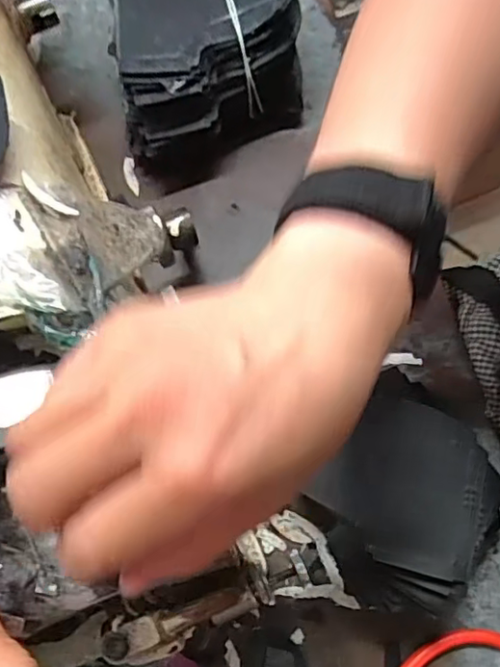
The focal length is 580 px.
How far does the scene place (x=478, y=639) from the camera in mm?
298

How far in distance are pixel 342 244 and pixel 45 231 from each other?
0.497ft

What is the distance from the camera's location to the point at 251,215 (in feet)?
1.47

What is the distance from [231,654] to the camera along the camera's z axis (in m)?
0.31

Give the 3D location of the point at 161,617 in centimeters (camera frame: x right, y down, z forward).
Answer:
(-3.7, 11.7, 21.5)

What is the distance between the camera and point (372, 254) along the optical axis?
0.20 meters

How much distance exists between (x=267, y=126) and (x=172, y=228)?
13.4 cm

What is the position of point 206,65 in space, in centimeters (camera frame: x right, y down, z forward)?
(-2.4, -15.2, 42.3)

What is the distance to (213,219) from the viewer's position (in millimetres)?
448

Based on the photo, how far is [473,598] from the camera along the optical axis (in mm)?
315

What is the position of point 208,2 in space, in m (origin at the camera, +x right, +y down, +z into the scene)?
(-0.022, -0.190, 0.433)

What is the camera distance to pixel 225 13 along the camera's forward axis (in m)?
0.43

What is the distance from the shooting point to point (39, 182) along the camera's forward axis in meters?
0.30

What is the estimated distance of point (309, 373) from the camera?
172 millimetres

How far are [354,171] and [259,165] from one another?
25.4cm
